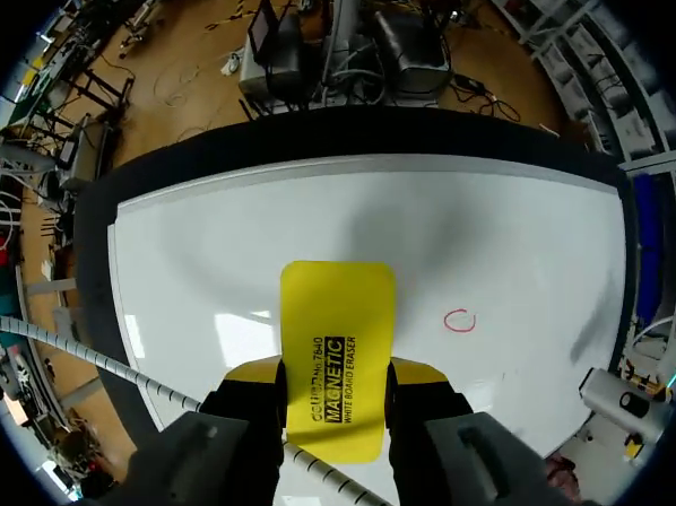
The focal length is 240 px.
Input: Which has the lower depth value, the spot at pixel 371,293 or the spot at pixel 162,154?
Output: The spot at pixel 371,293
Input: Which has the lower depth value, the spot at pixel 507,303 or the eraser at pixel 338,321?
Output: The eraser at pixel 338,321
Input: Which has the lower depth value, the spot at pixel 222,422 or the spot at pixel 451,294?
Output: The spot at pixel 222,422
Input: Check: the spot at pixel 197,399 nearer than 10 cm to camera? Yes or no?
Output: No
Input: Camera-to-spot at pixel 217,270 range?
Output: About 19.3 cm
